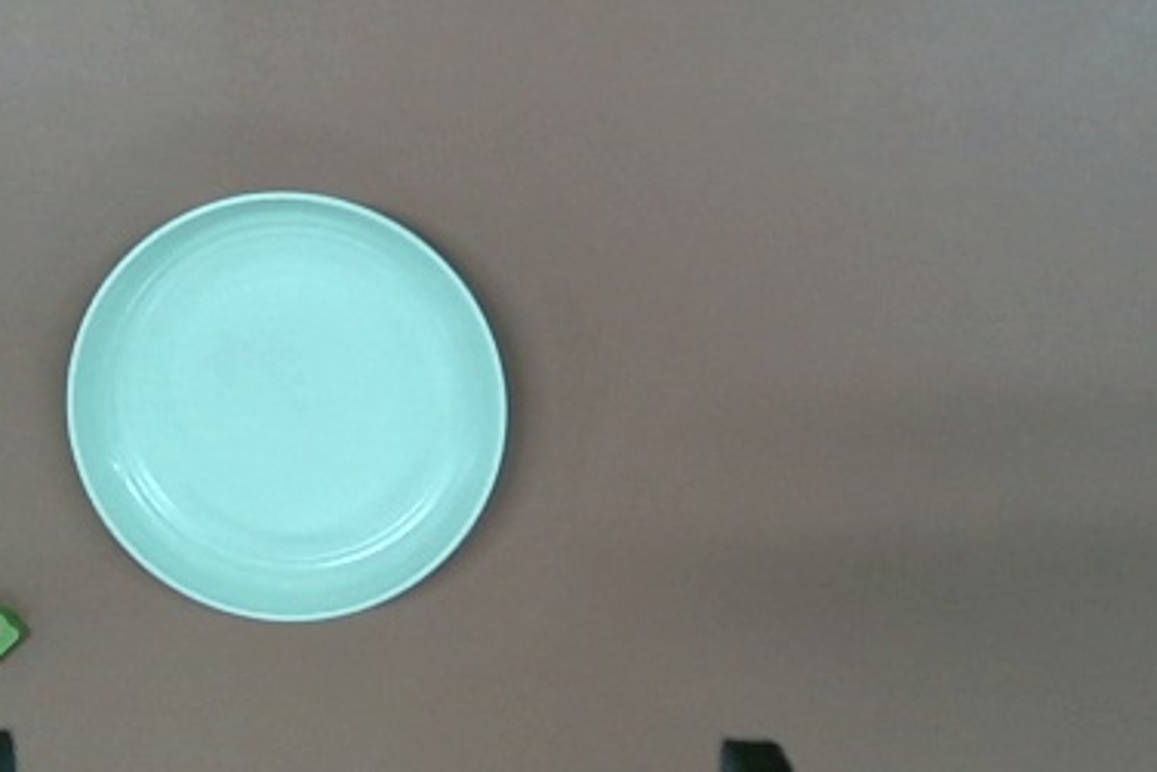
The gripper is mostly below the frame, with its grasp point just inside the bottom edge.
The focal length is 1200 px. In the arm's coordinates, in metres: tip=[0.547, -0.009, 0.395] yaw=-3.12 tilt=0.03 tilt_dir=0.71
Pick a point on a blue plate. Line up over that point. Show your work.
Blue plate: at (287, 373)
Where the gripper would land: (442, 352)
Error right in the picture ≈ -0.072 m
Error up in the picture ≈ -0.010 m
Picture right, in the arm's axes = (cos(yaw), sin(yaw)) = (cos(-3.12), sin(-3.12)) = (-1.000, -0.022)
Picture up, in the arm's axes = (-sin(yaw), cos(yaw)) = (0.022, -1.000)
Move = error right * picture right + error up * picture up = -0.072 * (-1.000, -0.022) + (-0.010) * (0.022, -1.000) = (0.072, 0.012) m
Target = tip + move = (0.547, -0.009) + (0.072, 0.012) = (0.619, 0.003) m
Distance to move = sqrt(0.072^2 + 0.012^2) = 0.073 m
Lined up to begin with (within 0.02 m)? 0.073 >= 0.02, so no
